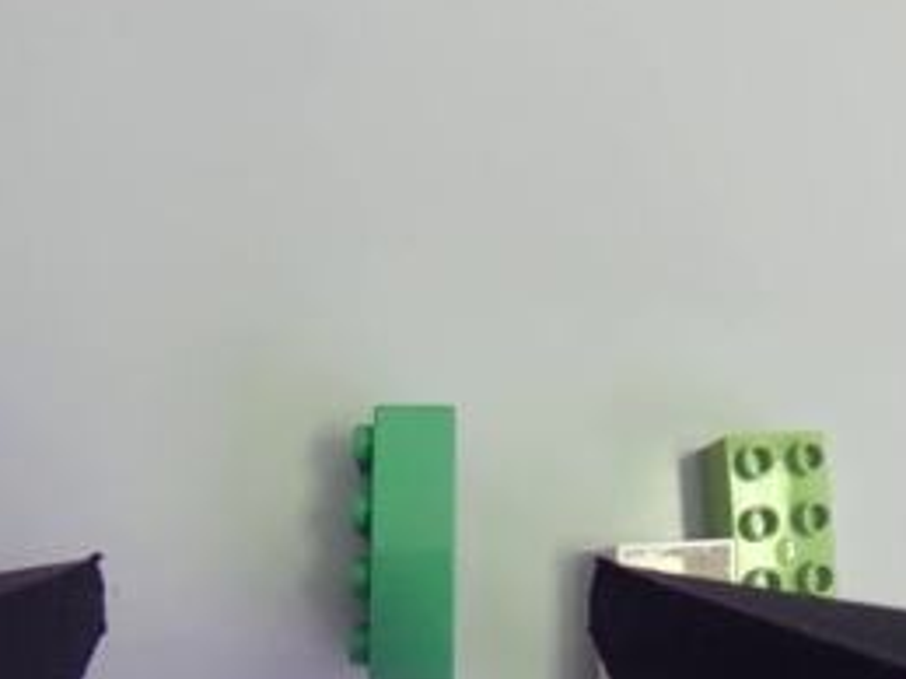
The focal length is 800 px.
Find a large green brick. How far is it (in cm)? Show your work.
Position in the image: (407, 446)
Edges: (369, 543), (453, 544)
Size in pixels = sqrt((453 - 369)^2 + (544 - 543)^2) = 84 px
Physical size ≈ 1.8 cm
Distance = focal length * physical size / size in pixels = 800 * 1.8 / 84 = 17.1 cm
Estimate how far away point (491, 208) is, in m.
0.228
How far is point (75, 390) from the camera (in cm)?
21.9
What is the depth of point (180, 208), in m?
0.233
